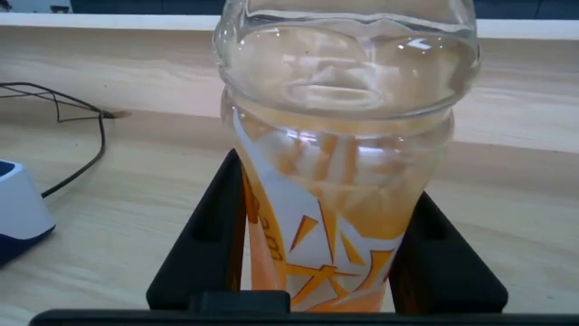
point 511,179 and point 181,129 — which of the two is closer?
point 511,179

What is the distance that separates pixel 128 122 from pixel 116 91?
110 mm

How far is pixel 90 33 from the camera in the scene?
55.2 cm

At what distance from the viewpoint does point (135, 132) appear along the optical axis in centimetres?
49.7

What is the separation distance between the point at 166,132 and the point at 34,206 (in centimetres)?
26.4

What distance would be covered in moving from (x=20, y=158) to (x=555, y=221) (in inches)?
25.25

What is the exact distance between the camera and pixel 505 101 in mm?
406

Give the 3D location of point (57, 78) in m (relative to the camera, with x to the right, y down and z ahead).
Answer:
(-0.487, -0.182, 0.625)

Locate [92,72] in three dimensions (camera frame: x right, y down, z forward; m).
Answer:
(-0.392, -0.184, 0.594)

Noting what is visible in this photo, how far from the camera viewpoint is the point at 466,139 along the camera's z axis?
44.3 cm

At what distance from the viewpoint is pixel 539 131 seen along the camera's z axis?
0.41 metres

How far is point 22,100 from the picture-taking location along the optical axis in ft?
2.17

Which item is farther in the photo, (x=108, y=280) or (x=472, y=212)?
(x=472, y=212)

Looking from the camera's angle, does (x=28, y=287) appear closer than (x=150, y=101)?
Yes

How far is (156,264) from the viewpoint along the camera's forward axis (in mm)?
238

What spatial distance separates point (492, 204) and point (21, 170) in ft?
1.42

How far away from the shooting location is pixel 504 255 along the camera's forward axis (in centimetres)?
24.8

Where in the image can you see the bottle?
(339, 181)
